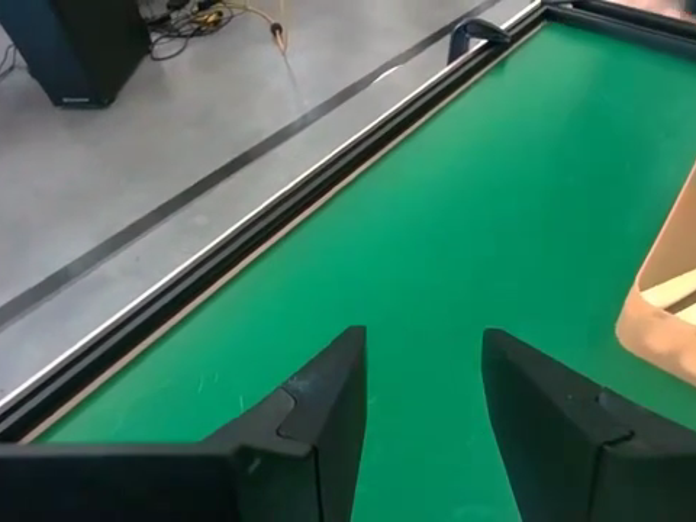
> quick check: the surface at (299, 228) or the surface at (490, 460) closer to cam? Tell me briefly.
Closer: the surface at (490, 460)
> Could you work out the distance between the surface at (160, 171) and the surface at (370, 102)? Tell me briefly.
~92 cm
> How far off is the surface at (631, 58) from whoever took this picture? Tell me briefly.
61 cm or so.
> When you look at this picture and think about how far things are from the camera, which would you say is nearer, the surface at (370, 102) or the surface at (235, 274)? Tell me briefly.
Pretty sure it's the surface at (235, 274).
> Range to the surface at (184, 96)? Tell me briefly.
I'd estimate 222 cm.
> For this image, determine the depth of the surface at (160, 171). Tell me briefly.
Close to 188 cm.
